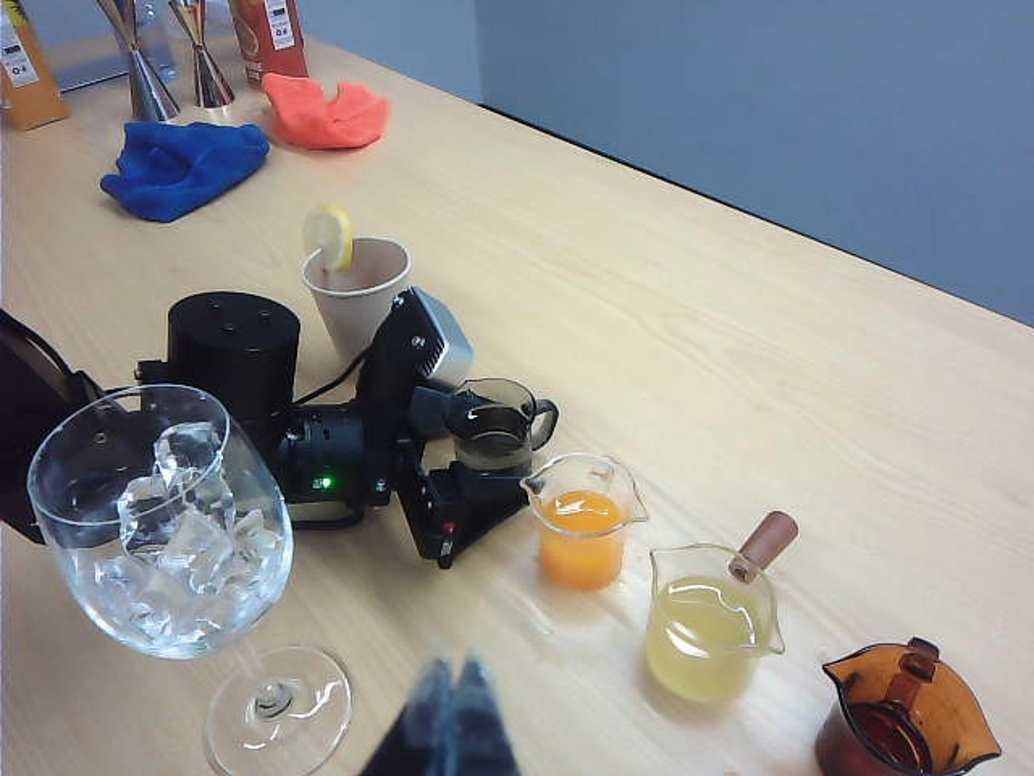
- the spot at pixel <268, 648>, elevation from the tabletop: 0 centimetres.
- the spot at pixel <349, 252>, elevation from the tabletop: 10 centimetres.
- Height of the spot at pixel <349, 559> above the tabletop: 0 centimetres.
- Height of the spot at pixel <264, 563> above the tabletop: 15 centimetres.
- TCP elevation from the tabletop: 29 centimetres.
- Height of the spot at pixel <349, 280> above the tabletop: 7 centimetres.
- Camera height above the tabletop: 38 centimetres.
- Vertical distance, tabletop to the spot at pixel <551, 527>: 5 centimetres.
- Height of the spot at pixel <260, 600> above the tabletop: 14 centimetres.
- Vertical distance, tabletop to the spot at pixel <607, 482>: 5 centimetres.
